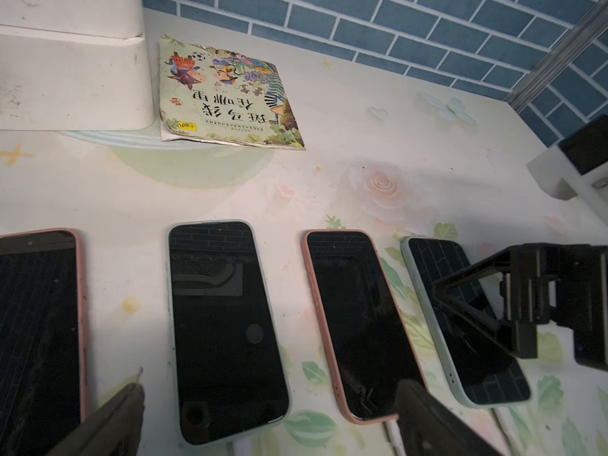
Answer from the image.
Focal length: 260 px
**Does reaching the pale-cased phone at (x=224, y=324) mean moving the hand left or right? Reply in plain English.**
I'm going with left.

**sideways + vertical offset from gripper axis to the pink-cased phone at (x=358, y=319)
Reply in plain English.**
Shift 73 mm right and 66 mm down.

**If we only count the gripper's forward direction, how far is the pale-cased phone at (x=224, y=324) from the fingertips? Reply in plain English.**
Looks like 81 mm.

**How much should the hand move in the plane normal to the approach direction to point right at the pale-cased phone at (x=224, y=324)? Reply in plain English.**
Move the gripper 33 mm left and 50 mm down.

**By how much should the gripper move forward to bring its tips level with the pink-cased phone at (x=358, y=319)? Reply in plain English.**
Around 102 mm to go.

